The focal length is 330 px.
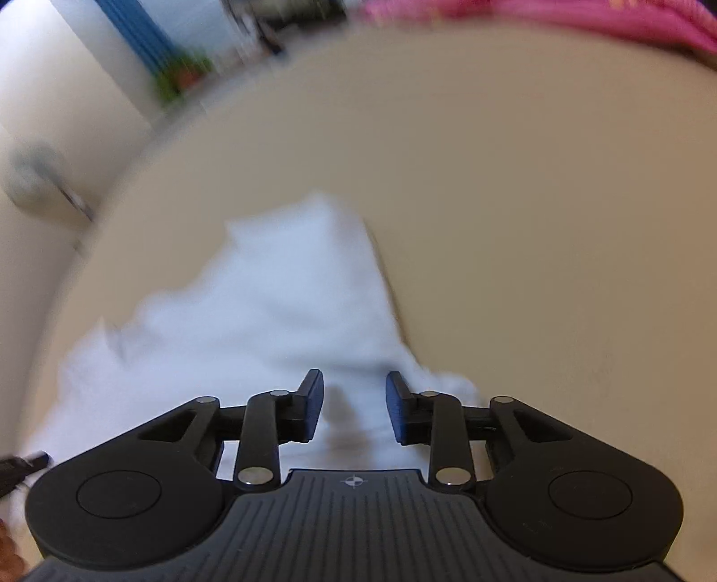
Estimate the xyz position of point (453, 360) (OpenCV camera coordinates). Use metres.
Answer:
(0.051, 0.032, 0.173)

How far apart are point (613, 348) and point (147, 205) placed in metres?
0.829

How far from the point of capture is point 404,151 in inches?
11.97

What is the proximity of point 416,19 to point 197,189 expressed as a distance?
2.448ft

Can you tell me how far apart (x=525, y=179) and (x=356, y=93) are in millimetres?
354

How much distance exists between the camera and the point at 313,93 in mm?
543

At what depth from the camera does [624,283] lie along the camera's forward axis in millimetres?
149

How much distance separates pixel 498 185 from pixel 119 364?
1.364 ft

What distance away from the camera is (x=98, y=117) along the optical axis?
4.032ft

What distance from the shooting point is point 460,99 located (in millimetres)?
326

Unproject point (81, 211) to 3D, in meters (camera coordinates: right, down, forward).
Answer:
(-1.648, -0.530, 1.428)

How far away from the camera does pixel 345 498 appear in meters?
0.053

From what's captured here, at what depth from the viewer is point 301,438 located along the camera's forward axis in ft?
0.315

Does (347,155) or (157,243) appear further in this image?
(157,243)

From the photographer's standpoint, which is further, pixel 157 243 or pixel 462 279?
pixel 157 243

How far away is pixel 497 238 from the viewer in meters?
0.204

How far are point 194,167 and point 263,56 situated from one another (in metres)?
1.259

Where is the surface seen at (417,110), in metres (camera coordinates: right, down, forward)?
(0.070, -0.224, 0.345)

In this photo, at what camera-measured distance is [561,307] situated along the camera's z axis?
16.1cm

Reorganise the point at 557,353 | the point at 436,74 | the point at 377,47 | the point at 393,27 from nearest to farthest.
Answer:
1. the point at 557,353
2. the point at 436,74
3. the point at 377,47
4. the point at 393,27

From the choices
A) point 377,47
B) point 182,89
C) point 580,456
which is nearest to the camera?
point 580,456

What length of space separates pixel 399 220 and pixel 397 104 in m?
0.227

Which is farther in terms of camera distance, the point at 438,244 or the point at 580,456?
the point at 438,244
